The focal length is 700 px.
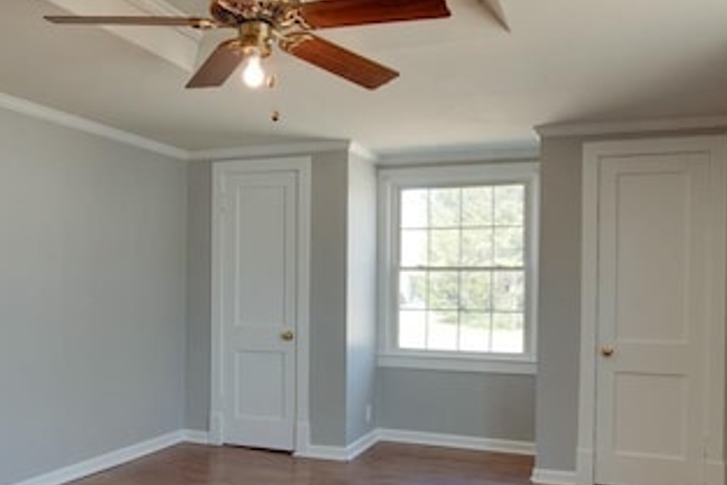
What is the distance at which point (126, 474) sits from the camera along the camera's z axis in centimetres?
449

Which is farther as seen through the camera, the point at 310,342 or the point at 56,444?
the point at 310,342

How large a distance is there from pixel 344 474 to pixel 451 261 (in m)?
1.92

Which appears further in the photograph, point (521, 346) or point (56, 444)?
point (521, 346)

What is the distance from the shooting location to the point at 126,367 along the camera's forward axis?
485 cm

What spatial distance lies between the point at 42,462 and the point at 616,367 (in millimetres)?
3611

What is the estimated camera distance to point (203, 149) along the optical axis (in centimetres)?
543

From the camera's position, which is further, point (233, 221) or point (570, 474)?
point (233, 221)

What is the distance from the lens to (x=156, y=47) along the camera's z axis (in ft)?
10.4

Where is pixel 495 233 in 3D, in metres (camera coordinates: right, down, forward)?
(1.02, -0.06, 5.57)

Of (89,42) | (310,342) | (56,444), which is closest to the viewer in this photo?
(89,42)

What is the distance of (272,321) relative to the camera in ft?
17.4

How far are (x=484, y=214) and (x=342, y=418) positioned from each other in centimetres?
194

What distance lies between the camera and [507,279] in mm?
5525

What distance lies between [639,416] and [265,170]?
311 centimetres

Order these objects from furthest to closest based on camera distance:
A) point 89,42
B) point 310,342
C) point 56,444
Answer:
1. point 310,342
2. point 56,444
3. point 89,42

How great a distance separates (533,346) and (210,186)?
2787 millimetres

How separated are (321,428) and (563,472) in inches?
67.3

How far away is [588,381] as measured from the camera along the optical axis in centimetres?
451

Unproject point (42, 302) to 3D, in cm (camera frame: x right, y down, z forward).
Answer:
(-195, 37, 414)

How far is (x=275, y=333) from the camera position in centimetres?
527

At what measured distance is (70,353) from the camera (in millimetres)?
4350

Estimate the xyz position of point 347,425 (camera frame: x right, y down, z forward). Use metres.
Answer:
(-0.13, 1.36, 5.09)
